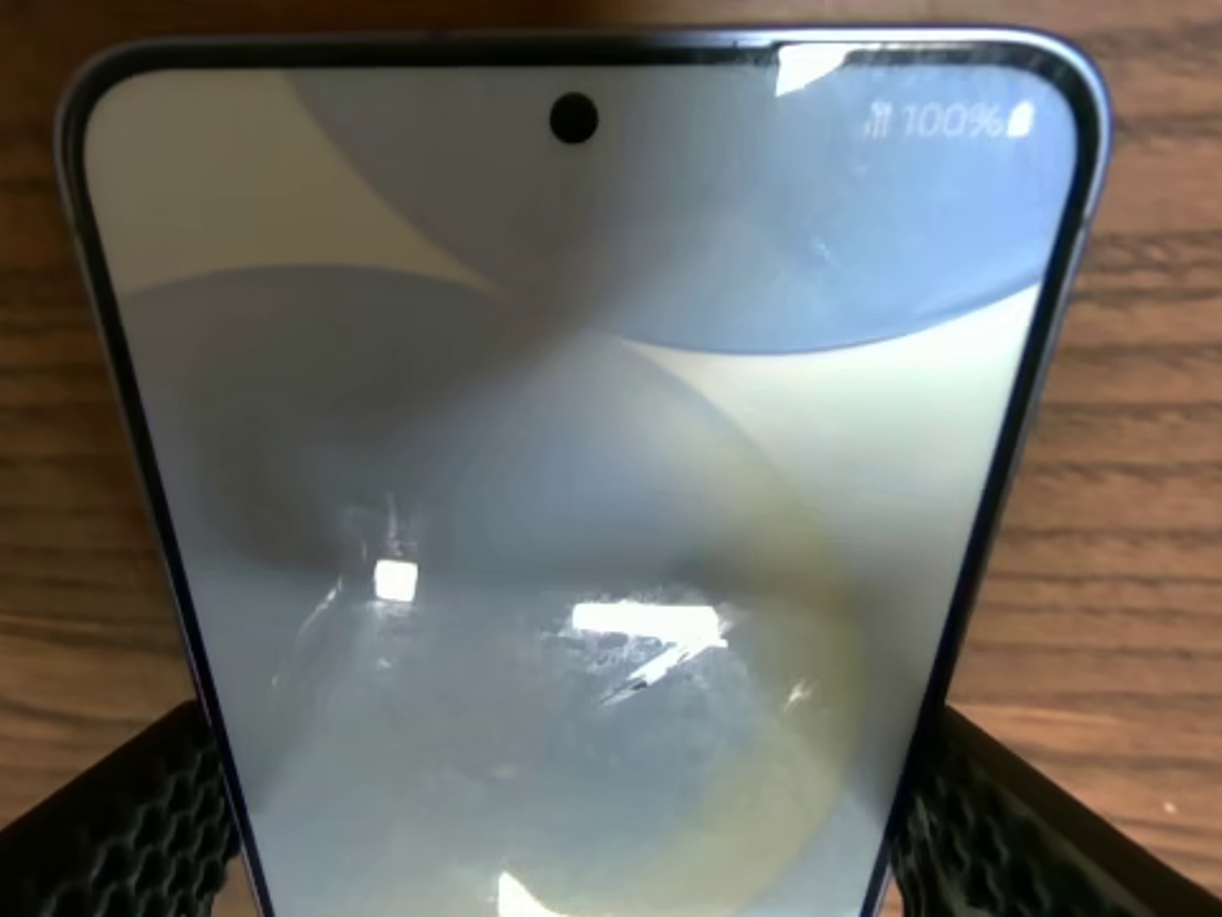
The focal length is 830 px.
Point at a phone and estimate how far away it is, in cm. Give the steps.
Pixel: (566, 459)
Edges: (141, 471), (1014, 471)
Apparent size = 1014 - 141 = 873 px
Actual size ~ 7.3 cm
Depth = focal length * actual size / apparent size = 830 * 7.3 / 873 = 6.9 cm
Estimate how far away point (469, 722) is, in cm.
8.2
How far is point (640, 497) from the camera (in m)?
0.069
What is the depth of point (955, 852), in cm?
8.3
